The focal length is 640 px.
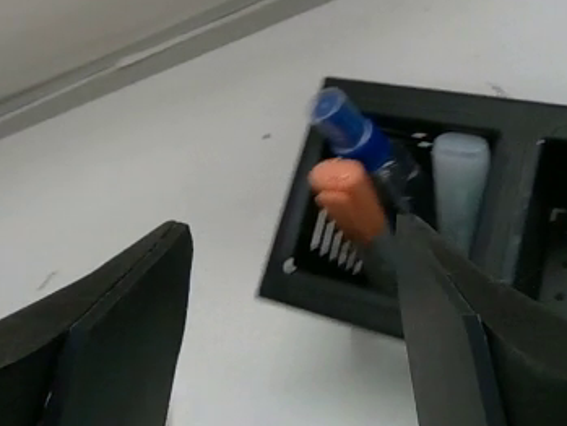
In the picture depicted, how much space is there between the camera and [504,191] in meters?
0.25

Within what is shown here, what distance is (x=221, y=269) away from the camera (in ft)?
1.45

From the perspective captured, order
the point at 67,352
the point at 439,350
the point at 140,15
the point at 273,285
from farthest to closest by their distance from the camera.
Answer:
the point at 140,15 > the point at 273,285 > the point at 439,350 > the point at 67,352

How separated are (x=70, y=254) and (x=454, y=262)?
1.419 ft

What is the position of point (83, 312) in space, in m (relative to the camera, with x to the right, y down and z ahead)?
(-0.028, 0.014, 0.094)

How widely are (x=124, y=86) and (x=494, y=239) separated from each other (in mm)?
372

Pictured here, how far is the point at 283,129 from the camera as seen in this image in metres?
0.45

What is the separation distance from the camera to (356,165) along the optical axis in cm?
26.9

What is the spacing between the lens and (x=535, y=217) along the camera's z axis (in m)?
0.26

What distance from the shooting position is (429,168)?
297 mm

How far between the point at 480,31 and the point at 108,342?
1.242ft

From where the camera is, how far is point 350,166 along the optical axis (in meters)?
0.27

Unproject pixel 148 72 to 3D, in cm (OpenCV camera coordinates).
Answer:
(-11.0, -11.5, 52.2)

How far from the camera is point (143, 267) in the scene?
11.4cm

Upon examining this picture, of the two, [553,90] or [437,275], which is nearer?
[437,275]

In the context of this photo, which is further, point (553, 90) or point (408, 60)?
point (408, 60)

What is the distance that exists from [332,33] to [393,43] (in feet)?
0.16

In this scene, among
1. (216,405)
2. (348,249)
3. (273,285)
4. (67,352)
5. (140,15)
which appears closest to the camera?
(67,352)

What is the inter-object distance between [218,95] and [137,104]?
0.244ft

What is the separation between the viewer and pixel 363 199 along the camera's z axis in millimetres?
275

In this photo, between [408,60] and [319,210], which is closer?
[319,210]

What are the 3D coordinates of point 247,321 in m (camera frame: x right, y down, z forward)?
(-0.023, 0.069, 0.425)

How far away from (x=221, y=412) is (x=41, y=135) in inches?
11.22
